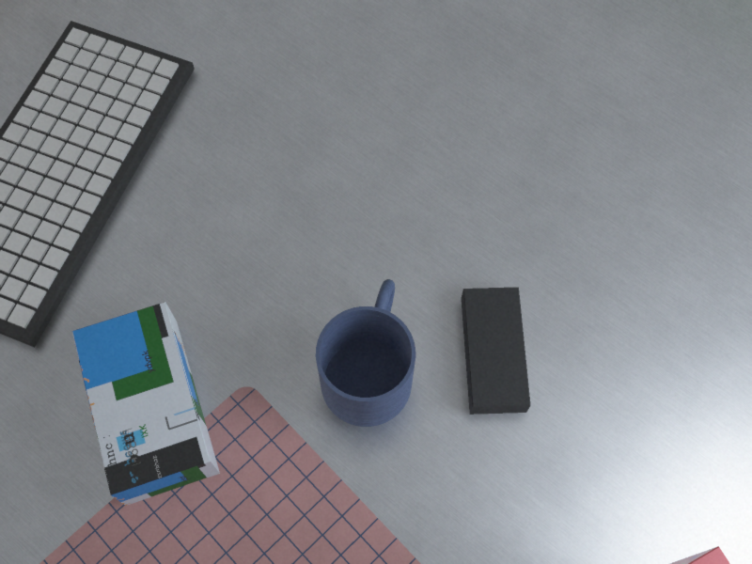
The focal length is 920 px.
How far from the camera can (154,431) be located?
69.3 centimetres

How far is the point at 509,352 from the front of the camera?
745 mm

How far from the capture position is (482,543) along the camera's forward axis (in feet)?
2.327

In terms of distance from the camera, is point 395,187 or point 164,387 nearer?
point 164,387

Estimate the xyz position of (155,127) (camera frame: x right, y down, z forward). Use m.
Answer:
(-0.201, -0.141, 0.840)

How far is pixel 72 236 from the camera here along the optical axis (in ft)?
2.594

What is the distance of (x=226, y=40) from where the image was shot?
891mm

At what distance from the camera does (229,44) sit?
89.0cm

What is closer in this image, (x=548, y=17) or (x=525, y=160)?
(x=525, y=160)

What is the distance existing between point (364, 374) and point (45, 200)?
31.9cm

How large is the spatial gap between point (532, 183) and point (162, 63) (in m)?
0.361

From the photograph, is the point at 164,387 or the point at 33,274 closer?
the point at 164,387

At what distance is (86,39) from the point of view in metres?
0.874

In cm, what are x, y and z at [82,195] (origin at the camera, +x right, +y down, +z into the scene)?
(-25.7, -7.5, 80.6)

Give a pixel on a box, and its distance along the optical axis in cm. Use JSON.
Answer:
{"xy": [494, 351], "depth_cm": 74.5}

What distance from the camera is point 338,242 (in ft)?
2.652

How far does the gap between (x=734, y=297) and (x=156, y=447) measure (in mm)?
494

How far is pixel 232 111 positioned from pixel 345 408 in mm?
319

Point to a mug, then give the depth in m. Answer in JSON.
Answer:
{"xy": [367, 362], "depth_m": 0.761}
